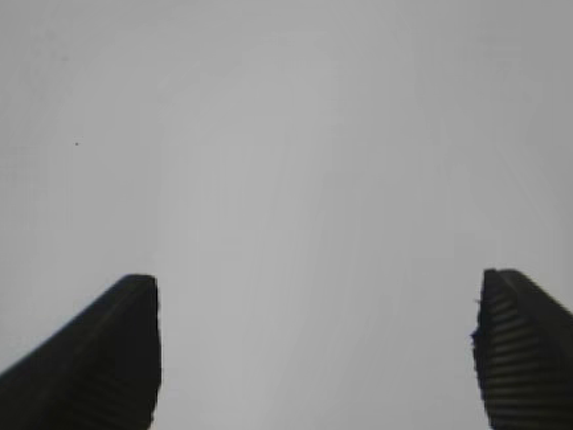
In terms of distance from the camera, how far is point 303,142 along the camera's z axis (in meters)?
0.448

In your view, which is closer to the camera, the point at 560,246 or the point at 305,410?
the point at 305,410

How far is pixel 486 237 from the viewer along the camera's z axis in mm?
408

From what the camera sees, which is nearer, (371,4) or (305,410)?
(305,410)

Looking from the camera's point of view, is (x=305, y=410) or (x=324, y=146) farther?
(x=324, y=146)

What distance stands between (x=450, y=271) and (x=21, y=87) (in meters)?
0.321

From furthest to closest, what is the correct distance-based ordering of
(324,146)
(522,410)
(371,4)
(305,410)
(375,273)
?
(371,4) → (324,146) → (375,273) → (305,410) → (522,410)

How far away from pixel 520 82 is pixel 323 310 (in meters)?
0.246

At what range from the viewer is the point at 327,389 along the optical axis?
35.3cm

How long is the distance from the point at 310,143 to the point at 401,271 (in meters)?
0.114

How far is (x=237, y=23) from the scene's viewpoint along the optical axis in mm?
514

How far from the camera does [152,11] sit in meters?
0.518

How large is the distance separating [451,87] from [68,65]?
0.284m

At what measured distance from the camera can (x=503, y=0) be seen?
0.538 meters

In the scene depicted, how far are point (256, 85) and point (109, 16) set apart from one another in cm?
13.6

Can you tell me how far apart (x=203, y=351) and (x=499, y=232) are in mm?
198

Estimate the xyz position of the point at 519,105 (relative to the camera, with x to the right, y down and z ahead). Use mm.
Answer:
(173, -82, 471)

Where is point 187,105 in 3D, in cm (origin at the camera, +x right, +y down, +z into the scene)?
(-7.0, -7.8, 46.4)

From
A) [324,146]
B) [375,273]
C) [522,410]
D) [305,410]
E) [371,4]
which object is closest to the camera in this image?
[522,410]

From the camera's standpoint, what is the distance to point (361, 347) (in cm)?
36.6

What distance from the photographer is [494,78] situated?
0.487 metres

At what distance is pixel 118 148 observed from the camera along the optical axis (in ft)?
1.450

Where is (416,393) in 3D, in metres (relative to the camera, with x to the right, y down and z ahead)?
(0.070, 0.096, 0.352)
